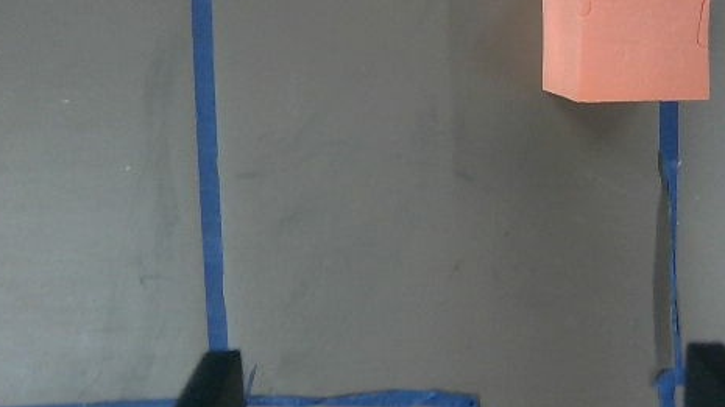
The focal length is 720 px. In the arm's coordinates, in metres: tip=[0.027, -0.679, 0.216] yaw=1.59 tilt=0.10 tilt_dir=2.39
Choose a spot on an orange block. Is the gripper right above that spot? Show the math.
Orange block: pixel (625, 17)
Spot straight below the gripper: (403, 203)
Offset right in the picture ~ 0.093 m
Offset up in the picture ~ 0.087 m
Picture right, in the arm's axes = (cos(yaw), sin(yaw)) = (cos(1.59), sin(1.59)) = (-0.019, 1.000)
Picture up, in the arm's axes = (-sin(yaw), cos(yaw)) = (-1.000, -0.019)
Move = offset right * picture right + offset up * picture up = 0.093 * (-0.019, 1.000) + 0.087 * (-1.000, -0.019) = (-0.089, 0.091) m
Goal = tip + move = (0.027, -0.679) + (-0.089, 0.091) = (-0.062, -0.588) m
Length of the move = sqrt((-0.089)**2 + 0.091**2) = 0.127 m
Lined up (within 0.02 m)? 0.127 >= 0.02, so no
